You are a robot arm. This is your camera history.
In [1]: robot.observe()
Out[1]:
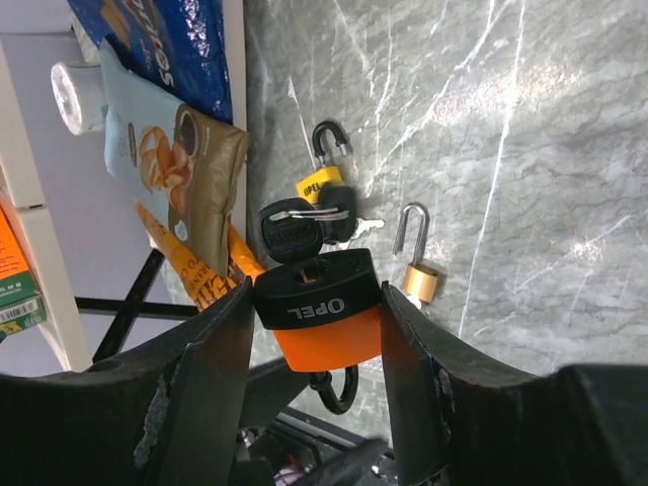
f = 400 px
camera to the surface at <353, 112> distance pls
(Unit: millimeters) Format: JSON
{"answer_mm": 352}
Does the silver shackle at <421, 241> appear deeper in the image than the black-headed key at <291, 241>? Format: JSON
{"answer": true}
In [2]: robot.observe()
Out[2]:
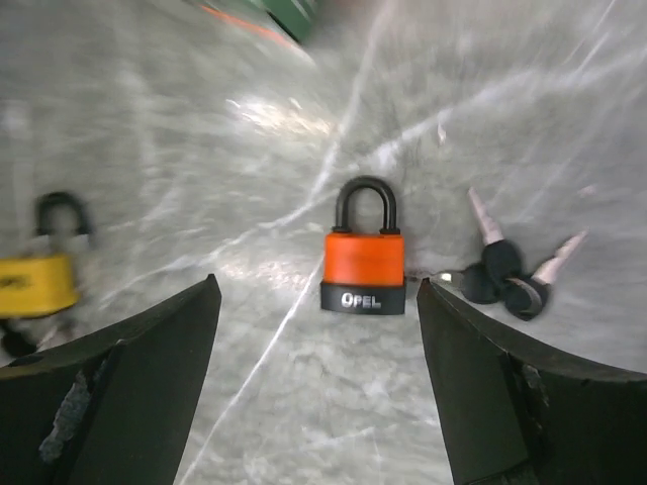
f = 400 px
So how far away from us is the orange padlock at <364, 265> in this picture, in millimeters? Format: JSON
{"answer_mm": 205}
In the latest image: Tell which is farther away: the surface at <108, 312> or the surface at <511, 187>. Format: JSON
{"answer": "surface at <108, 312>"}
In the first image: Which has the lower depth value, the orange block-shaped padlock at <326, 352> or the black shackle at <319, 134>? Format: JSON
{"answer": "orange block-shaped padlock"}
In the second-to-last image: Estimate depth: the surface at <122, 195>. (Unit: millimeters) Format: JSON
{"answer_mm": 778}
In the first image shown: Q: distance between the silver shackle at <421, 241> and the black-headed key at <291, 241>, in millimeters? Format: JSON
{"answer_mm": 224}
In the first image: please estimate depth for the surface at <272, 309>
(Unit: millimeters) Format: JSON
{"answer_mm": 143}
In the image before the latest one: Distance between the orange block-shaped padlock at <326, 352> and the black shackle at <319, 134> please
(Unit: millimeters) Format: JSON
{"answer_mm": 268}
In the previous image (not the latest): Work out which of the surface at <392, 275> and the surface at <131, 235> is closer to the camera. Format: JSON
{"answer": "surface at <392, 275>"}
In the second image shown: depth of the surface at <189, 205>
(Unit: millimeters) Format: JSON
{"answer_mm": 241}
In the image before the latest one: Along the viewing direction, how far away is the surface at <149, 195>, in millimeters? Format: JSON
{"answer_mm": 525}
